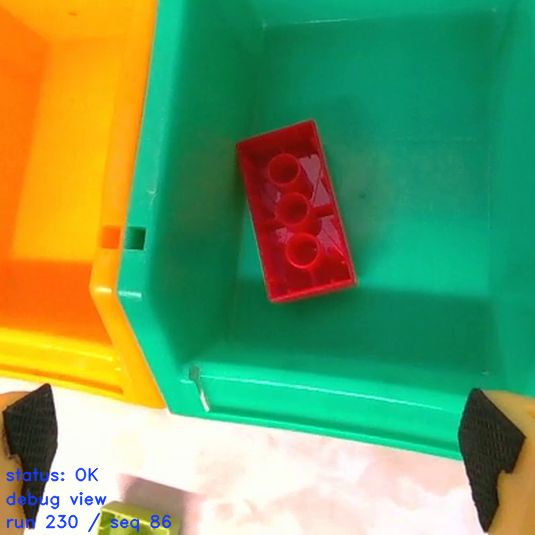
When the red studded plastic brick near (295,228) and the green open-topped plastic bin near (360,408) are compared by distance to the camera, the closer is the green open-topped plastic bin.
